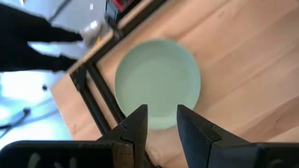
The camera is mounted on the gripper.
**How far in the gripper's pointing direction does the pale green plate at pixel (158,79) lie beyond the fingertips?**
Roughly 25.2 cm

